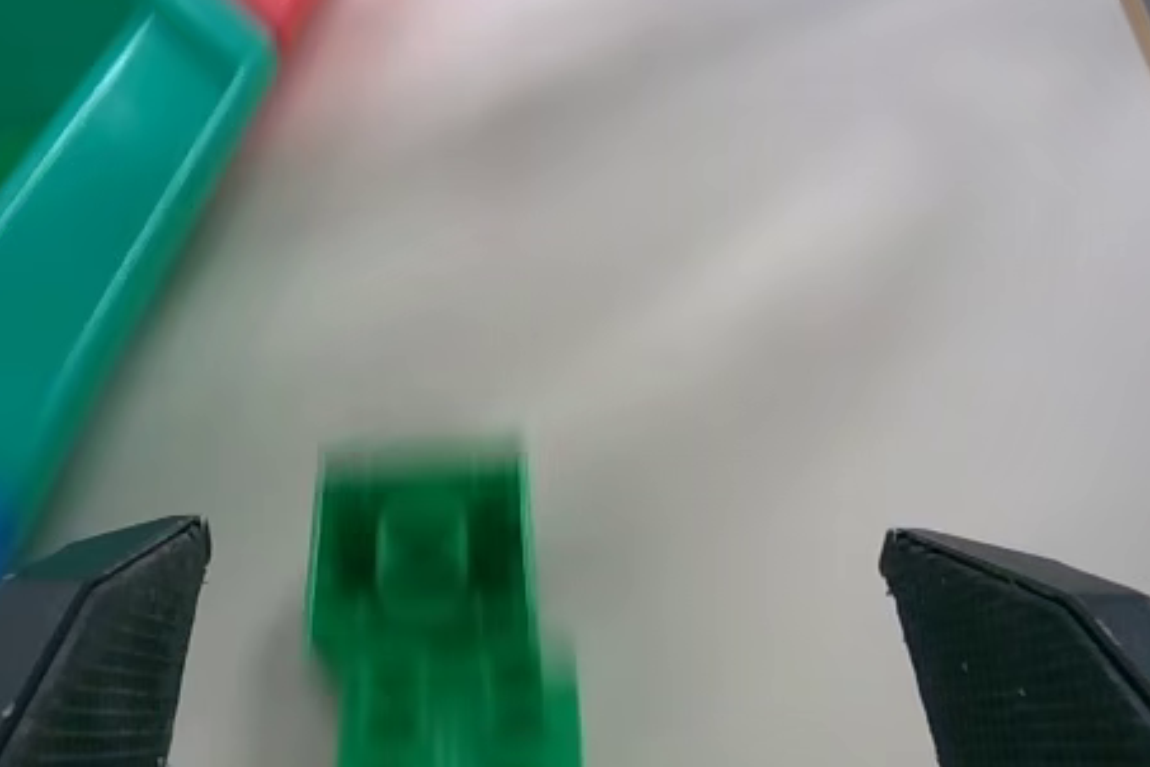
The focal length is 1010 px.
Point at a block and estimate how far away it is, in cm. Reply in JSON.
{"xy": [442, 697], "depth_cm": 14.3}
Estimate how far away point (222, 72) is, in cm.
21.4
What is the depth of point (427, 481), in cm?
16.2
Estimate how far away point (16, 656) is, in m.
0.069
